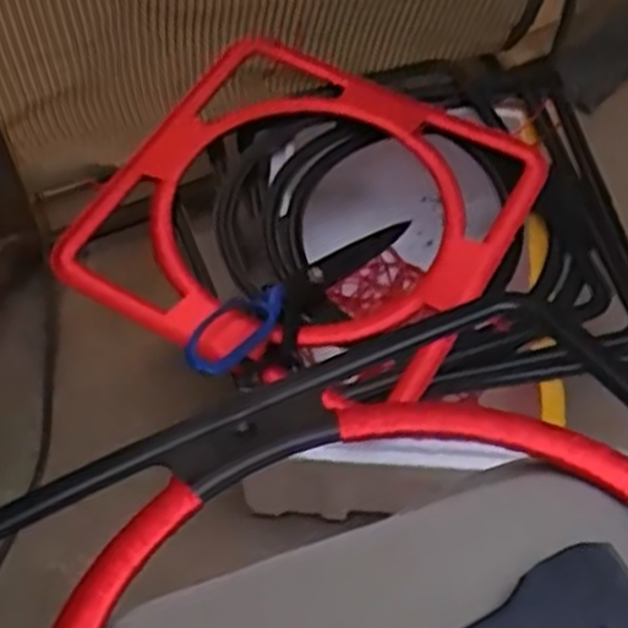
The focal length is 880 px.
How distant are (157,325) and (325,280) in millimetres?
147

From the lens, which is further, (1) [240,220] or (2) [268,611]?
(1) [240,220]

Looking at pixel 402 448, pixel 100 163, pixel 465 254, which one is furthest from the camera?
pixel 100 163

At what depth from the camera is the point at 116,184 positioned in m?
0.799

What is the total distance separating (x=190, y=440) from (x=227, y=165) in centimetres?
50.0

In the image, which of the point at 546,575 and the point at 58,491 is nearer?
the point at 546,575

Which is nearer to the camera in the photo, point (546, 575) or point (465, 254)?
point (546, 575)

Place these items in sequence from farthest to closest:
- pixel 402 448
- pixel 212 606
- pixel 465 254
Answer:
pixel 465 254 → pixel 402 448 → pixel 212 606

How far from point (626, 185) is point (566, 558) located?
753 millimetres

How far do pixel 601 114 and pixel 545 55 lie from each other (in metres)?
0.099

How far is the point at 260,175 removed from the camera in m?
0.851

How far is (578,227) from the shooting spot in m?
0.800

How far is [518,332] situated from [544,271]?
0.257 feet

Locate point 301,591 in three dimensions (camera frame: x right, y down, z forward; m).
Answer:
(-0.005, 0.110, 0.344)

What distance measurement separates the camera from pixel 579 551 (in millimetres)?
314

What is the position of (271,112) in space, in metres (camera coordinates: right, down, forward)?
(-0.042, -0.195, 0.868)

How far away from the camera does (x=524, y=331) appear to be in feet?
2.400

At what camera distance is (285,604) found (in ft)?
1.119

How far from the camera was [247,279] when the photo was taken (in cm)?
80.7

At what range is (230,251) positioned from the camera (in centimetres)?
79.8

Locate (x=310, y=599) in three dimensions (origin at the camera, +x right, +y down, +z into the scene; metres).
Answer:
(-0.001, 0.112, 0.341)

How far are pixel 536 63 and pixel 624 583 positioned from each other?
90.0cm

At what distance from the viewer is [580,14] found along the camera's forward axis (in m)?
1.032
